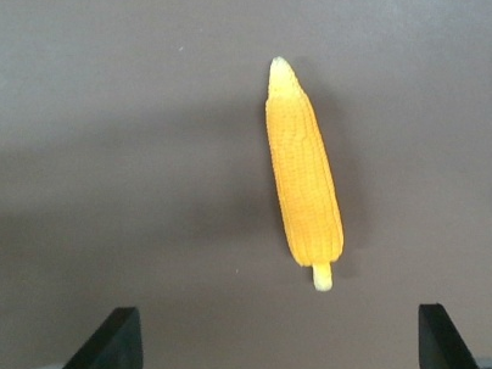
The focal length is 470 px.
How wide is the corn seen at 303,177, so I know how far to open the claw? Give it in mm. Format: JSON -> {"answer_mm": 47}
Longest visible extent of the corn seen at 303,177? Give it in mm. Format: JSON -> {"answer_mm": 209}
